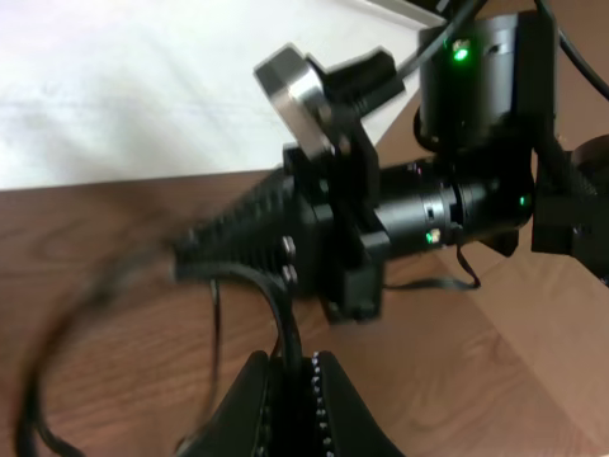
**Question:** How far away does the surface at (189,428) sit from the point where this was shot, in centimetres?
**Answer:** It's roughly 46.5 cm from the lens.

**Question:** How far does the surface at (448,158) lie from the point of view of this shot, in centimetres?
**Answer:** About 23.1 cm.

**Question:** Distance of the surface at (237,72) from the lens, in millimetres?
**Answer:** It's about 611 mm away.

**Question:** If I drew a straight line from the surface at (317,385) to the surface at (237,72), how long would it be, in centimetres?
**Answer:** About 60.2 cm apart.

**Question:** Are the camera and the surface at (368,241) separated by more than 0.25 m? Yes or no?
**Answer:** No.

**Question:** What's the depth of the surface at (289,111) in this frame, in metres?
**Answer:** 0.175 m.

